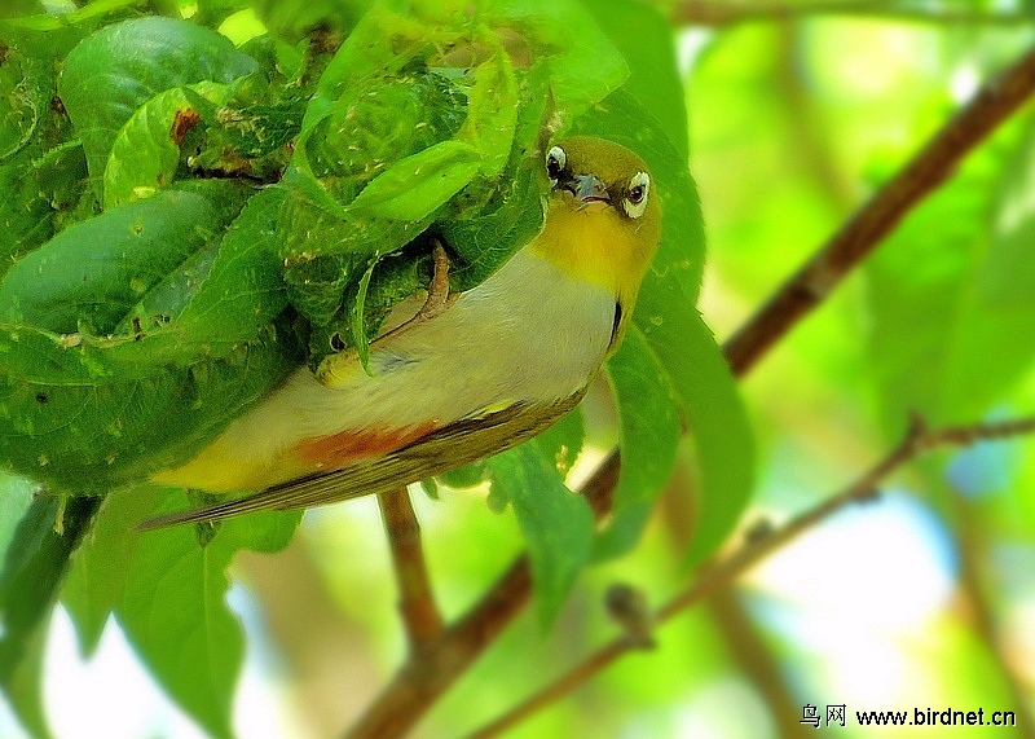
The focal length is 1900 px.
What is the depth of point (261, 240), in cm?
26.3
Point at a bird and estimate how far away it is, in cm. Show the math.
Location: (450, 357)
Edge pixels: (144, 524), (660, 214)
Apparent span = √((660 - 144)² + (524 - 214)²) = 602 px
Actual span ≈ 10.4 cm
Depth = focal length · actual span / apparent span = 1900 · 10.4 / 602 = 32.8 cm
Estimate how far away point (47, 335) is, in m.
0.25
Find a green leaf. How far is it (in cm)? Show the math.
Location: (674, 353)
Edge pixels: (624, 89), (697, 559)
Apparent span = √((697 - 624)² + (559 - 89)²) = 476 px
Actual span ≈ 8.8 cm
Depth = focal length · actual span / apparent span = 1900 · 8.8 / 476 = 35.1 cm
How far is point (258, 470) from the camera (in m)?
0.33
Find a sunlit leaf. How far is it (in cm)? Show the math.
Location: (139, 74)
Edge pixels: (69, 110), (219, 35)
Apparent span = √((219 - 69)² + (110 - 35)²) = 168 px
Actual span ≈ 2.4 cm
Depth = focal length · actual span / apparent span = 1900 · 2.4 / 168 = 27.1 cm
